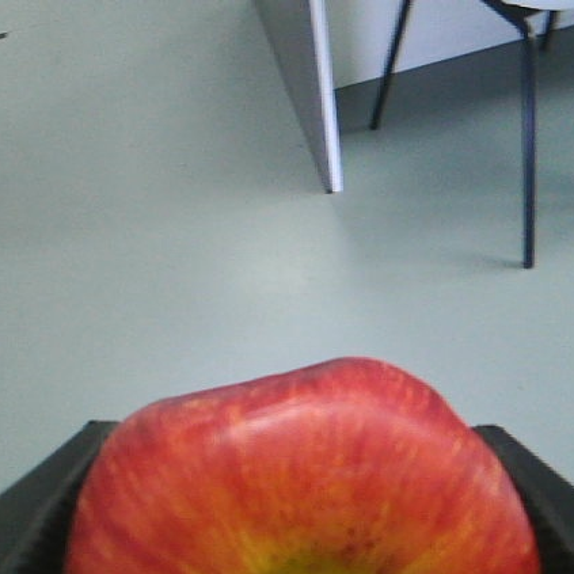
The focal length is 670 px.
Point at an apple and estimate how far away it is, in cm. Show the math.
Location: (316, 508)
Edge pixels: (78, 504), (521, 504)
Span in the image = 521 - 78 = 443 px
Actual span ≈ 6.3 cm
Distance from the camera = focal length × actual span / span in the image = 670 × 6.3 / 443 = 9.5 cm
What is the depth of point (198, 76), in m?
1.741
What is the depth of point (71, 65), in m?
1.829
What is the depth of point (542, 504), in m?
0.097
